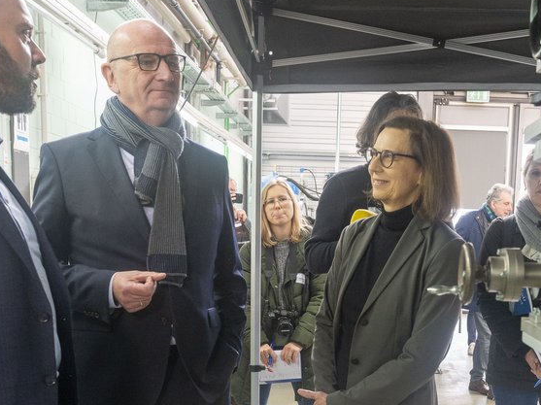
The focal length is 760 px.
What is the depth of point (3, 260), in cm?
122.6
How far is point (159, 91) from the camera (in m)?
1.755
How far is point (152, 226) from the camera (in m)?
1.689
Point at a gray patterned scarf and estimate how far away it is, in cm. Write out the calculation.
Position in the image: (155, 183)
Endpoints: (118, 98), (179, 285)
Apparent span = √((179 − 118)² + (285 − 98)²) = 197 px
Real span ≈ 44.4 cm
Depth = focal length × real span / apparent span = 760 × 44.4 / 197 = 171.3 cm
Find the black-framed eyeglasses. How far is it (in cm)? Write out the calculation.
Position in the image: (154, 61)
Endpoints: (109, 59), (184, 63)
Apparent span = √((184 − 109)² + (63 − 59)²) = 75 px
Real span ≈ 17.2 cm
Depth = focal length × real span / apparent span = 760 × 17.2 / 75 = 174.3 cm
